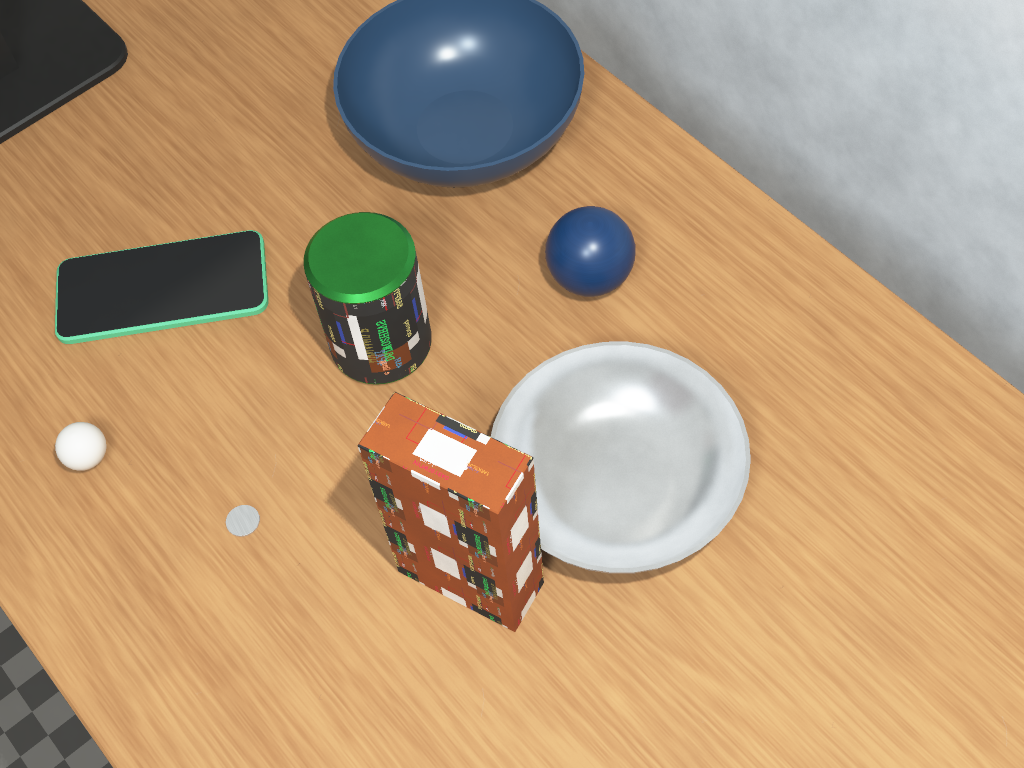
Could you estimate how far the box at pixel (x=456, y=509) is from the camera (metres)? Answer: 0.713 meters.
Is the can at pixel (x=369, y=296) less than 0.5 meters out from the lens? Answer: No.
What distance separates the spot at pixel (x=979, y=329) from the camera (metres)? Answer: 1.258 meters.
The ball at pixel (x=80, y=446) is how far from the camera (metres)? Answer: 0.890 meters.
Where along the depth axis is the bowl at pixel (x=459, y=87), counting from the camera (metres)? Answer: 1.075 meters.
